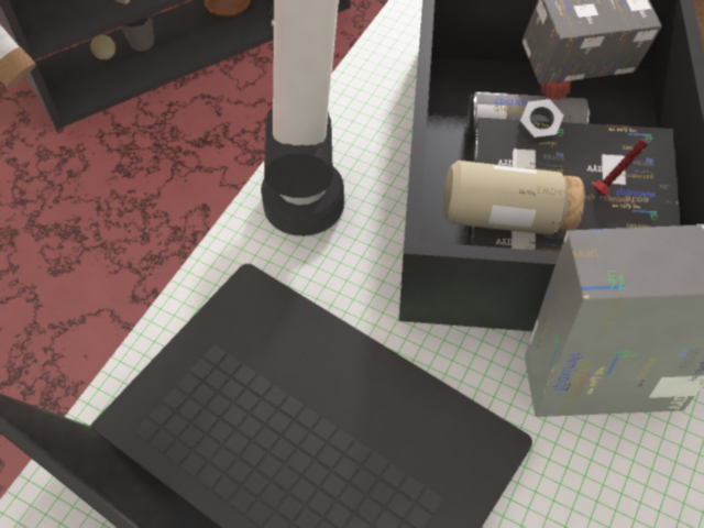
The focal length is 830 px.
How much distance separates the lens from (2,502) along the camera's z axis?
2.413 ft

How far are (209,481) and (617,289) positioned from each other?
38.5 centimetres

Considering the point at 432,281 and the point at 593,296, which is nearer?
the point at 593,296

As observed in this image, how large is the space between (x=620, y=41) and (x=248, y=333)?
0.490 meters

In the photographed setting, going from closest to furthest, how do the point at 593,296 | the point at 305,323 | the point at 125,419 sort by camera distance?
1. the point at 593,296
2. the point at 125,419
3. the point at 305,323

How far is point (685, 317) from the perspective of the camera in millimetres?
628

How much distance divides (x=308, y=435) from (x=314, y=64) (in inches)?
13.04

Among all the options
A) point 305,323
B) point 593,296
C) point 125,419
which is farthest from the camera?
point 305,323

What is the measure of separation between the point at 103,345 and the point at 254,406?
0.896 m

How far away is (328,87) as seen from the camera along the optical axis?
2.485 ft

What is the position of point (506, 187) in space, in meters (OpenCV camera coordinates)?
(0.142, -0.070, 0.763)

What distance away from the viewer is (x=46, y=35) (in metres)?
1.753

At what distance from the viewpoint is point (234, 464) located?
738 mm

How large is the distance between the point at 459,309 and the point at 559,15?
32.2 centimetres

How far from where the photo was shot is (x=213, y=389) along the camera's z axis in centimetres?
78.1

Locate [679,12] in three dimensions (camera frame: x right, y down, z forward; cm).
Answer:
(36.5, -28.0, 92.3)

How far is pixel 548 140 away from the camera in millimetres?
853

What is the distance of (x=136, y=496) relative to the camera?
0.594 metres

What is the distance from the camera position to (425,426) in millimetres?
758

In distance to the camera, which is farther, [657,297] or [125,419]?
[125,419]

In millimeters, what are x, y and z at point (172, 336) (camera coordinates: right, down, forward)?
(-180, 72, 828)

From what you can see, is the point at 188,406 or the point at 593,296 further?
the point at 188,406

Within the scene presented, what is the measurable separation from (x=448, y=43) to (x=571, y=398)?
49.1cm
